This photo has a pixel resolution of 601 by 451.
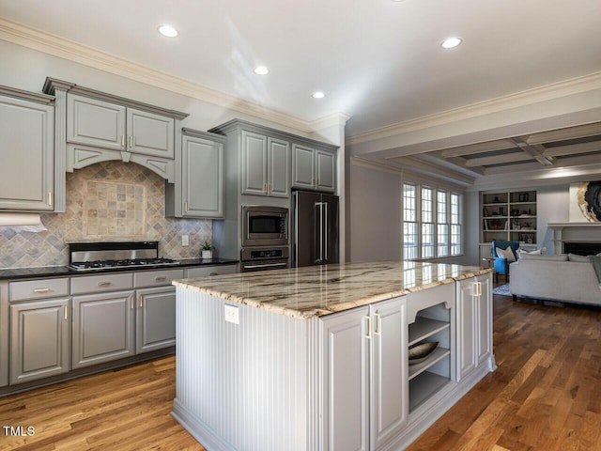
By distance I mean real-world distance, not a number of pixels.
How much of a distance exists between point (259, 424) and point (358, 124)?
14.7ft

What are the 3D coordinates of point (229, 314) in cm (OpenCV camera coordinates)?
(-35, 44, 172)

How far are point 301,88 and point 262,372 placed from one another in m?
3.25

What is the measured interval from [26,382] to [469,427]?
3085 mm

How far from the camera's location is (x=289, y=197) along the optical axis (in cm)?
427

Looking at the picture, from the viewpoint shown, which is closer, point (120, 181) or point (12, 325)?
point (12, 325)

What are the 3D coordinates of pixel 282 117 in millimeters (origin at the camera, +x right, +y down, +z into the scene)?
(-253, -1486, 4770)

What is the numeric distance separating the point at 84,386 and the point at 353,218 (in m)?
4.66

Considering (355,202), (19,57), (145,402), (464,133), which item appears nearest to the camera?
(145,402)

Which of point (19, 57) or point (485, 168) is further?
point (485, 168)

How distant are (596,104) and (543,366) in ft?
8.87

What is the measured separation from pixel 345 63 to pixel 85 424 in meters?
3.51

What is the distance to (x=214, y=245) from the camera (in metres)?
4.11

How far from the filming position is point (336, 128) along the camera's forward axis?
15.9 ft

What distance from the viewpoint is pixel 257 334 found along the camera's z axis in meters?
1.58

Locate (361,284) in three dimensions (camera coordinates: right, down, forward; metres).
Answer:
(0.35, 0.34, 2.02)

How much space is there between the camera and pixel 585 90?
3.64 meters

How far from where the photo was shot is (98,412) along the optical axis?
7.48 feet

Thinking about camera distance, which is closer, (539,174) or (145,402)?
(145,402)

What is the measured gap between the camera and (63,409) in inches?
91.1

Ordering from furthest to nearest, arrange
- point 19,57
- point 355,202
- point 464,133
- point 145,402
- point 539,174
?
1. point 539,174
2. point 355,202
3. point 464,133
4. point 19,57
5. point 145,402

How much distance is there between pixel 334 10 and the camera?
254 centimetres

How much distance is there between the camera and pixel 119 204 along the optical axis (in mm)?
3461
